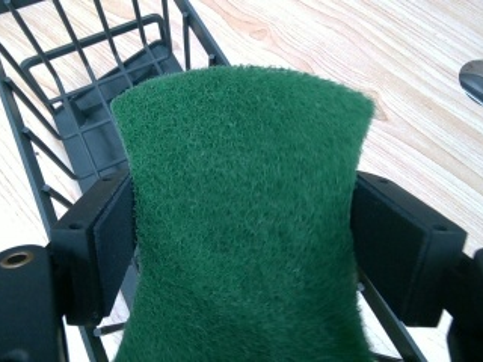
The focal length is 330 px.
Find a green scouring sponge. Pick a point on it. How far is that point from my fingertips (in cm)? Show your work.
Where the fingertips would meet: at (239, 199), depth ≈ 11.2 cm
Green scouring sponge: at (243, 134), depth ≈ 8.2 cm
Ahead = object depth − fingertip depth = 8.2 − 11.2 = -3.0 cm
Right of the fingertips ≈ -0.1 cm
Down from the fingertips ≈ -1.8 cm
Straight-line distance = √(ahead² + right² + down²) = √((-3.0)² + (-0.1)² + (-1.8)²) = 3.5 cm
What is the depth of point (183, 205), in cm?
8.2
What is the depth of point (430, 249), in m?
0.065
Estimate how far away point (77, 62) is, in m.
0.262
